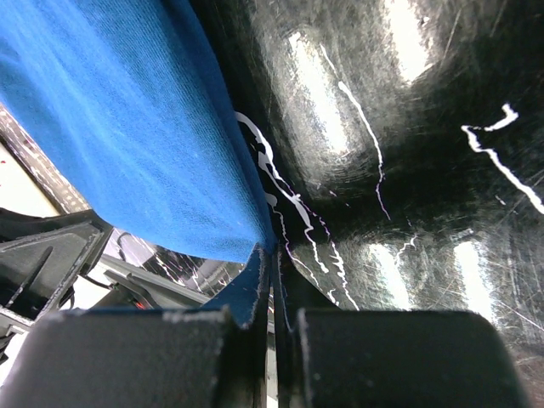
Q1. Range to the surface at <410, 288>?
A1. I'd say 5 in.

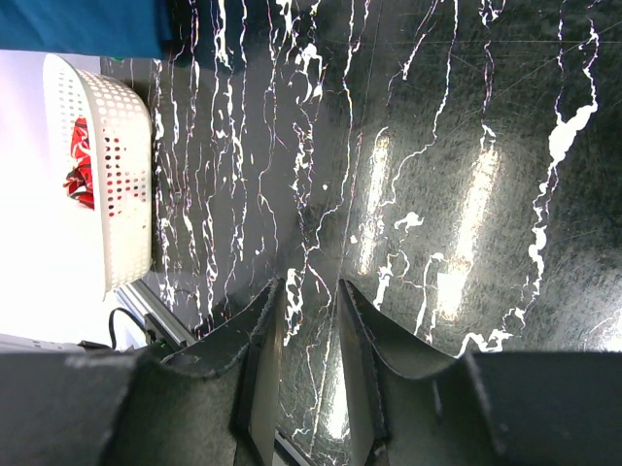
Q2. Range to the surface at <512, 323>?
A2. I'd say 9 in.

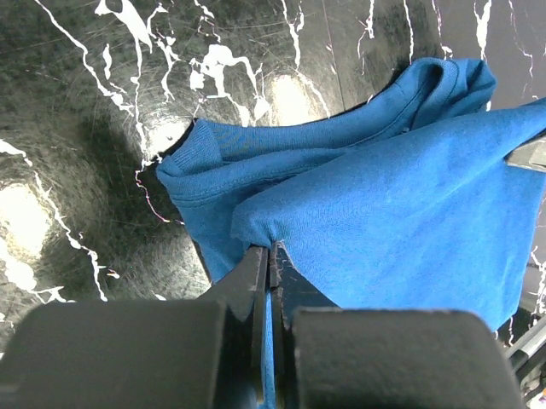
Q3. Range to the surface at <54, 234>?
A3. I'd say 5 in.

